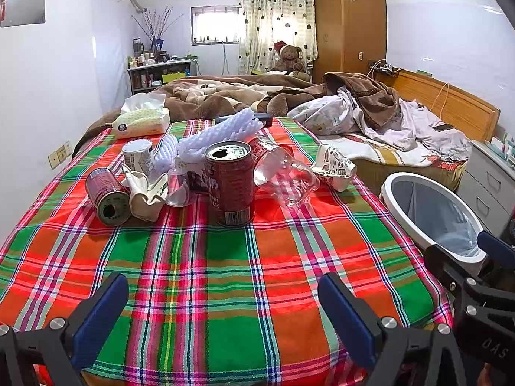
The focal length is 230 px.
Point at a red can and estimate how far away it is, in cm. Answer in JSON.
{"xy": [230, 163], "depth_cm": 21.2}
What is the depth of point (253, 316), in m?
0.167
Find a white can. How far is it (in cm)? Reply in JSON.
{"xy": [137, 151], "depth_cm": 29.7}
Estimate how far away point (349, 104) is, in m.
0.841
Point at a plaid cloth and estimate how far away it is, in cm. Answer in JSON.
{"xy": [223, 327], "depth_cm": 15.9}
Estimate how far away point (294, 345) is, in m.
0.144
